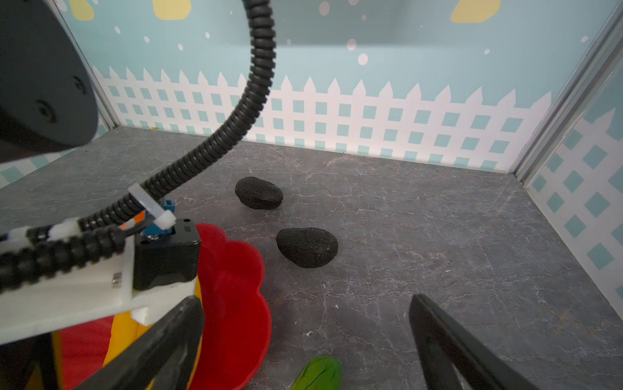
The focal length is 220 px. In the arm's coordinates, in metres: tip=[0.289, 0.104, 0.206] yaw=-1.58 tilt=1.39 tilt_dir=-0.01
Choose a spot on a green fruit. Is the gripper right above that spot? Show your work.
Green fruit: pixel (321, 374)
Where the gripper would land: below the picture
Offset right in the picture ≈ 0.013 m
Offset up in the picture ≈ 0.019 m
Picture right, in the arm's axes = (cos(yaw), sin(yaw)) = (cos(-1.58), sin(-1.58)) = (-0.009, -1.000)
Picture up, in the arm's axes = (-sin(yaw), cos(yaw)) = (1.000, -0.009)
Move = offset right × picture right + offset up × picture up = 0.013 × (-0.009, -1.000) + 0.019 × (1.000, -0.009) = (0.019, -0.013) m
Goal = tip + move = (0.289, 0.104) + (0.019, -0.013) = (0.308, 0.091) m
Length of the move = √(0.019² + (-0.013)²) = 0.023 m
Lined up (within 0.02 m)? 0.023 ≥ 0.02, so no
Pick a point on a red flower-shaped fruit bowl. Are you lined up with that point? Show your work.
Red flower-shaped fruit bowl: pixel (238, 324)
Where the gripper would land: below the picture
Offset right in the picture ≈ -0.081 m
Offset up in the picture ≈ 0.070 m
Picture right, in the arm's axes = (cos(yaw), sin(yaw)) = (cos(-1.58), sin(-1.58)) = (-0.009, -1.000)
Picture up, in the arm's axes = (-sin(yaw), cos(yaw)) = (1.000, -0.009)
Move = offset right × picture right + offset up × picture up = -0.081 × (-0.009, -1.000) + 0.070 × (1.000, -0.009) = (0.071, 0.080) m
Goal = tip + move = (0.289, 0.104) + (0.071, 0.080) = (0.360, 0.184) m
Length of the move = √(0.071² + 0.080²) = 0.107 m
Lined up (within 0.02 m)? 0.107 ≥ 0.02, so no
